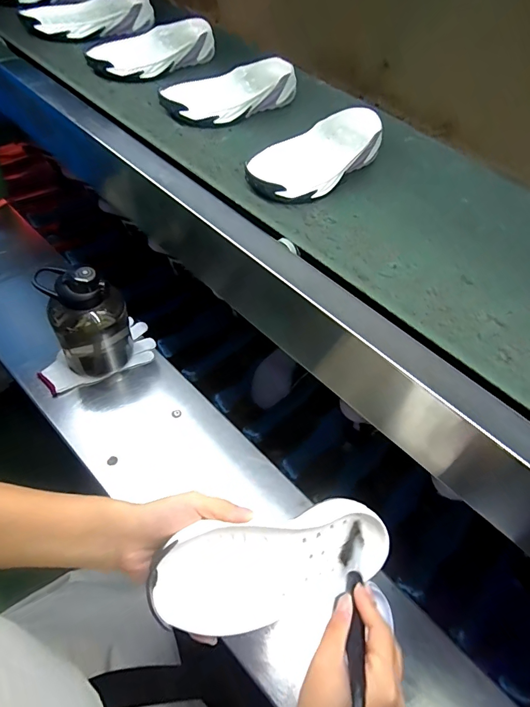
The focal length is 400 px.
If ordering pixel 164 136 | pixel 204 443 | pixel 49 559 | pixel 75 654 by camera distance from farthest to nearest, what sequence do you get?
pixel 204 443 > pixel 164 136 > pixel 75 654 > pixel 49 559

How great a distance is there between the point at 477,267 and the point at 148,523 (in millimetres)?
410

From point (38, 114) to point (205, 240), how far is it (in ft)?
1.01

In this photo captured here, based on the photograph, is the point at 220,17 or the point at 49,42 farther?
the point at 49,42

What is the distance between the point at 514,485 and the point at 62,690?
0.68m

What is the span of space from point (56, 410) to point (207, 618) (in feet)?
1.51

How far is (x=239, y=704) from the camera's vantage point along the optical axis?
664 mm

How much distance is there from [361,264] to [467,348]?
0.13 metres

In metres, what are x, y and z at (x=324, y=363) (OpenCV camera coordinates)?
(0.120, 0.019, 0.810)

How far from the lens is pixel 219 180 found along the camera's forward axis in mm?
452

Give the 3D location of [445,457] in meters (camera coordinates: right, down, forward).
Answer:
(0.206, 0.119, 0.456)

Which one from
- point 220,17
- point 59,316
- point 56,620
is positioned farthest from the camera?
point 59,316

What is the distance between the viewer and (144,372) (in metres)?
0.71

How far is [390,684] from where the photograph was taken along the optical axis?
0.873 ft

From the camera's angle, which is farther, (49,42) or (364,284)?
(49,42)

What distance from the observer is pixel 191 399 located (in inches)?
27.65

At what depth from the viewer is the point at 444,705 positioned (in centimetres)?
51.5

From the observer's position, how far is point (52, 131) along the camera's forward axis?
0.55 meters

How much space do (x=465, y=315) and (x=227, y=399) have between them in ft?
1.56

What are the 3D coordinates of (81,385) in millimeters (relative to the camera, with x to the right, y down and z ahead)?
(-308, 54, 671)

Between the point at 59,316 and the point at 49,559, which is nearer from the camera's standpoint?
the point at 49,559

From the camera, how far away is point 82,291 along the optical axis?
1.860 feet

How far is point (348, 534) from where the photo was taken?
391mm
